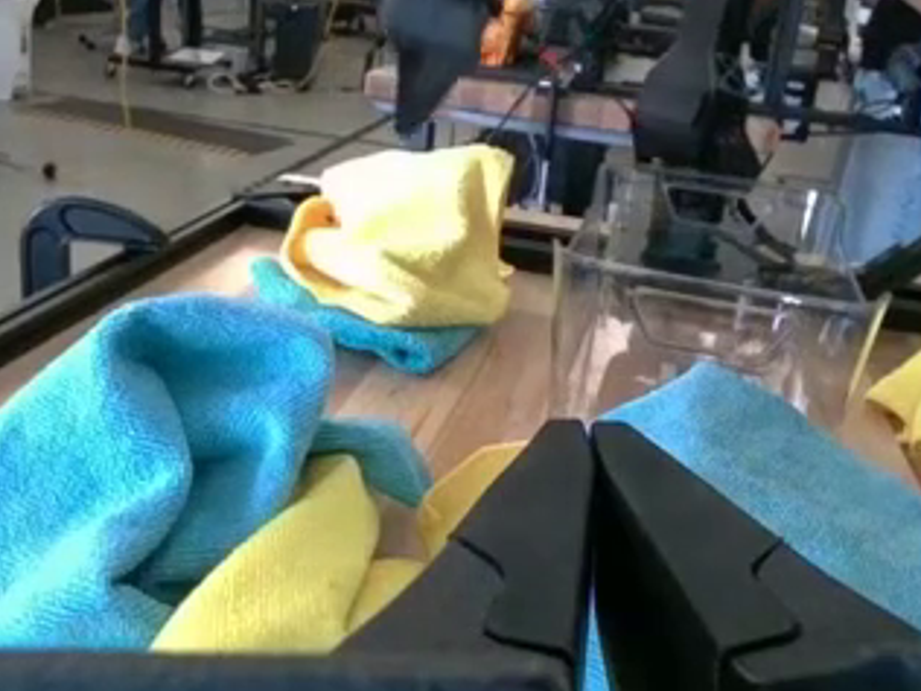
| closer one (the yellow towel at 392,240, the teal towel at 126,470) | the teal towel |
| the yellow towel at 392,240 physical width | 135 millimetres |
